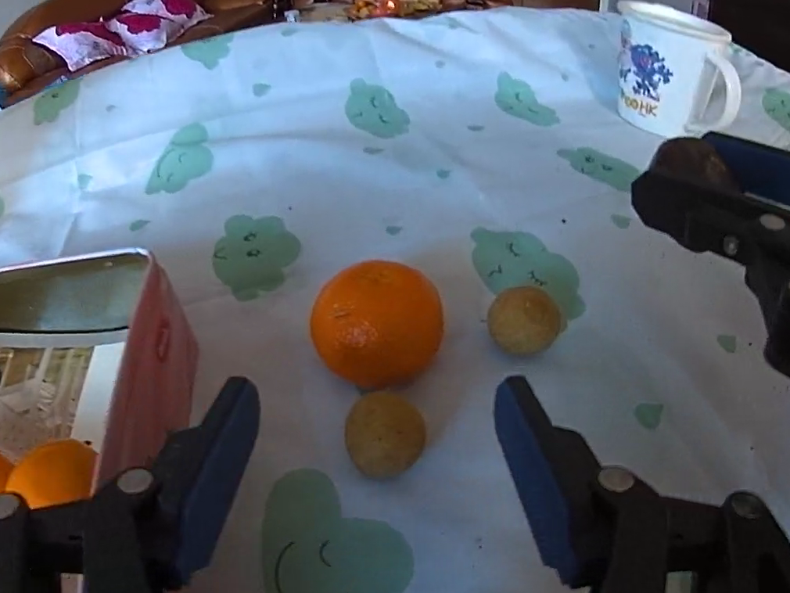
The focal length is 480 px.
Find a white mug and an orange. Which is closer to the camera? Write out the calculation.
White mug: pixel (673, 59), depth ≈ 27.7 cm
Orange: pixel (378, 324), depth ≈ 15.3 cm
Depths: 15.3 < 27.7
Answer: orange
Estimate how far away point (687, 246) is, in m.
0.11
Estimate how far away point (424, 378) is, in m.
0.17
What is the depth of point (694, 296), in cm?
19.0
